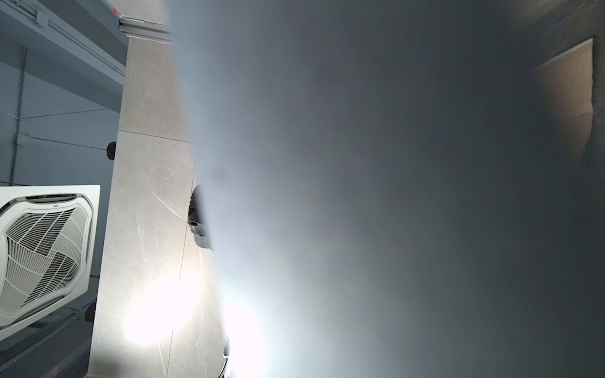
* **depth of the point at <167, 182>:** 29.5 in.
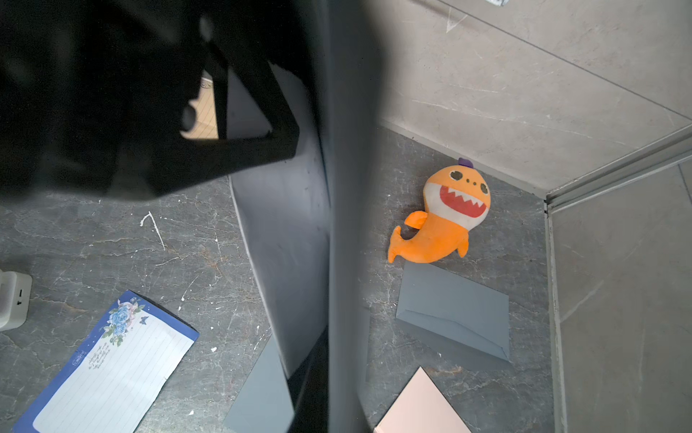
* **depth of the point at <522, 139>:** 20.9 in.
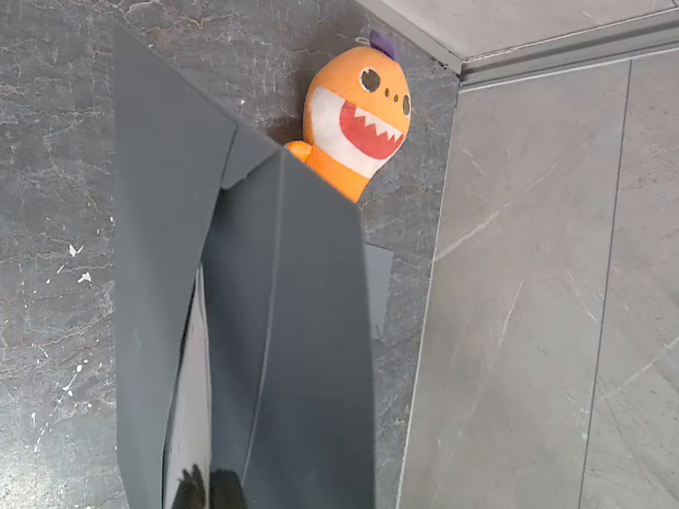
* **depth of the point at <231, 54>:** 18.3 in.
